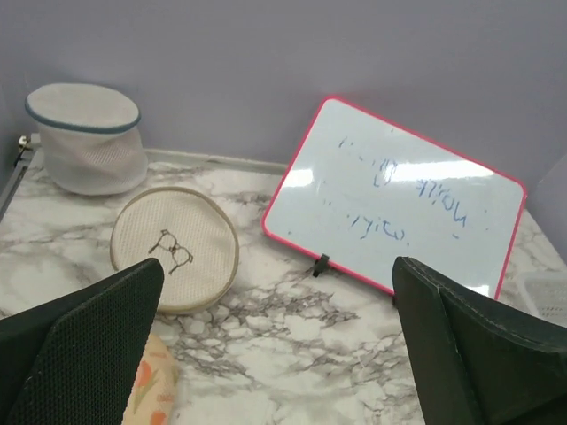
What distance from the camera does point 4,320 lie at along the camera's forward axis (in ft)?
0.29

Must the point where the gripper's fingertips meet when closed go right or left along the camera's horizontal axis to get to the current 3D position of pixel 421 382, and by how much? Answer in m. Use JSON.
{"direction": "right", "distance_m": 0.045}

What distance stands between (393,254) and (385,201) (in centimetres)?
9.5

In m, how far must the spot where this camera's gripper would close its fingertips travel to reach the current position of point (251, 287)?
0.47

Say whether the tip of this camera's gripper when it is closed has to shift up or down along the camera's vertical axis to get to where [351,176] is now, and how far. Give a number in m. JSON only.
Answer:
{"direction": "up", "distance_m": 0.084}

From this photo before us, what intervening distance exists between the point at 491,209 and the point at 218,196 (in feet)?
1.64

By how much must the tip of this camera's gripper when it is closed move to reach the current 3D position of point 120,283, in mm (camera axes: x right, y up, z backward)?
(-45, 0, 36)

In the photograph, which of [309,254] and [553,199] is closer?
[309,254]

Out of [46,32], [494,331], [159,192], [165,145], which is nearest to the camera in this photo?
[494,331]

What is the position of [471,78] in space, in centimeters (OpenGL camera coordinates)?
(36.8, 26.2, -73.7)

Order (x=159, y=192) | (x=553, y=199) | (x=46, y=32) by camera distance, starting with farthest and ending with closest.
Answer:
(x=553, y=199)
(x=46, y=32)
(x=159, y=192)

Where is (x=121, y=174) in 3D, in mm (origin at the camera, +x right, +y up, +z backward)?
(-262, 61, -630)

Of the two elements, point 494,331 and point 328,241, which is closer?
point 494,331

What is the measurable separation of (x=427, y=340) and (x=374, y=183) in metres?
0.59

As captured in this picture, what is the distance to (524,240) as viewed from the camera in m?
0.87

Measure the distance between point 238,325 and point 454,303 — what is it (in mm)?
495

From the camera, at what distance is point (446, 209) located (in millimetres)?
673

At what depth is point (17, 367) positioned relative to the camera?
71 mm

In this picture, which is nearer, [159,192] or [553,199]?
[159,192]

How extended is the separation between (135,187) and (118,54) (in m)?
0.22

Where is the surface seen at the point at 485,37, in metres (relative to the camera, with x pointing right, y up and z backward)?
(0.364, 0.316, -0.680)

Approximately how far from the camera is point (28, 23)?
590 mm

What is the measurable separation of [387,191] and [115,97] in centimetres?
49.1

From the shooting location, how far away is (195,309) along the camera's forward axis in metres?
0.49

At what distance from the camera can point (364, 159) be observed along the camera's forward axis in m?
0.69

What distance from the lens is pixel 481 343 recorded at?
80mm

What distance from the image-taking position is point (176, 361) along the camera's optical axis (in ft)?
1.64
